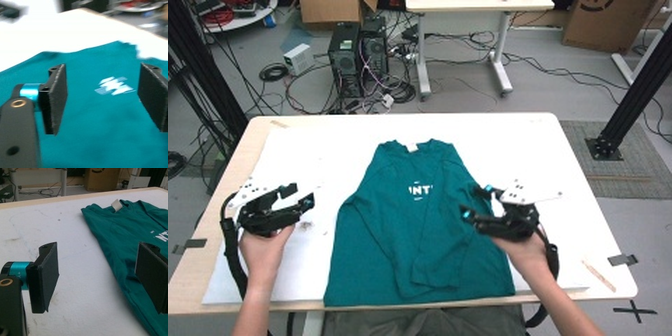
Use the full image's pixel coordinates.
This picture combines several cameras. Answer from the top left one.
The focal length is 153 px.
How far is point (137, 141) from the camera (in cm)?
22.0
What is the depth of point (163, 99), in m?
0.082
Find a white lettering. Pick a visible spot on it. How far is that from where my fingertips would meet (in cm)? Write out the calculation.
Where the fingertips would meet: at (102, 95), depth ~ 11.2 cm
White lettering: at (115, 86), depth ~ 31.0 cm
Forward = object depth - fingertip depth = 31.0 - 11.2 = 19.8 cm
Right of the fingertips ~ 4.2 cm
Down from the fingertips ~ -0.4 cm
Distance = sqrt(forward**2 + right**2 + down**2) = sqrt(19.8**2 + 4.2**2 + (-0.4)**2) = 20.2 cm
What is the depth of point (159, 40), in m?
0.491
